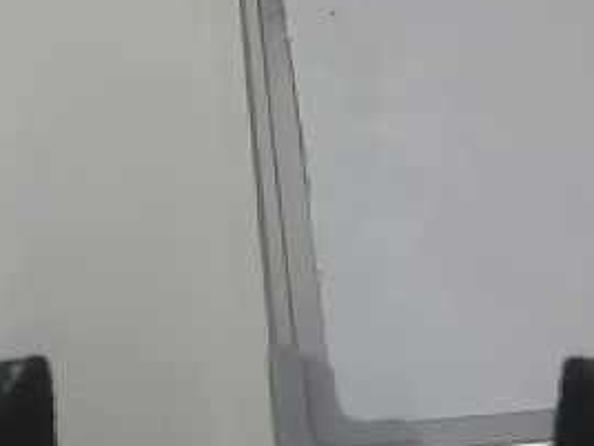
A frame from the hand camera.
[INFO] the surface at (417, 371) distance to camera: 36.7 cm.
[INFO] the surface at (116, 345) z distance from camera: 37.9 cm.
[INFO] the surface at (116, 345) to the surface at (406, 174) dist: 12.5 cm.
